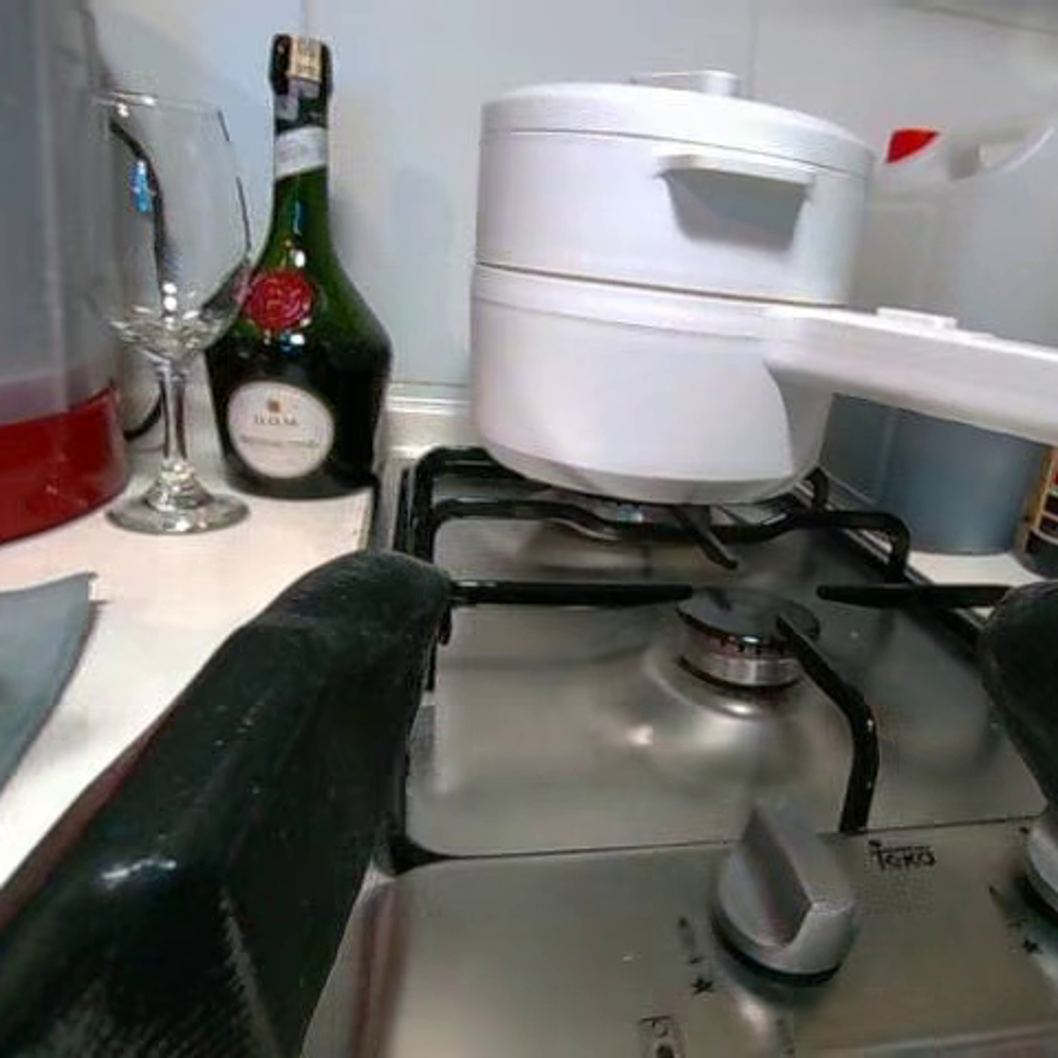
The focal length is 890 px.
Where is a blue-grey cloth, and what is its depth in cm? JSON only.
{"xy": [14, 640], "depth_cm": 31.1}
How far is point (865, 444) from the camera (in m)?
0.560
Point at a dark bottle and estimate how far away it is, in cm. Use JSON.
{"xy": [303, 364], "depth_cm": 48.2}
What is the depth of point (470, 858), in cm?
21.3
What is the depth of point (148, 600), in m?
0.370
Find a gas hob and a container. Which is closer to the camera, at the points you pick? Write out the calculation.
Gas hob: pixel (655, 673), depth ~ 33.0 cm
Container: pixel (644, 186), depth ~ 36.3 cm
Depths: 33.0 < 36.3
Closer to the camera: gas hob
